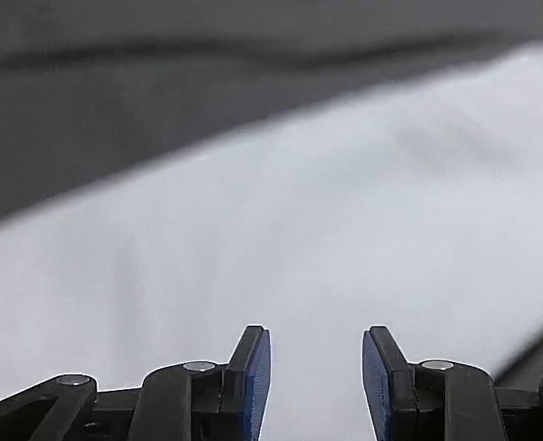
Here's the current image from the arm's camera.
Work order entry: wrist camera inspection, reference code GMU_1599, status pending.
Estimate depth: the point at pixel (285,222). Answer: 0.258 metres.
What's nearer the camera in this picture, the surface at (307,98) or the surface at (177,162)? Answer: The surface at (177,162).
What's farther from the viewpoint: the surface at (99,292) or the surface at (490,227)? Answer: The surface at (490,227).
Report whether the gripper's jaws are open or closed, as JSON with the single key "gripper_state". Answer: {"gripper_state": "open"}
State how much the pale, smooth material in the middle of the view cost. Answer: The photo gives no way to tell what it cost.
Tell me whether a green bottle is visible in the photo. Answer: No, there isn't one.
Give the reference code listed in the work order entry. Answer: GMU_1599
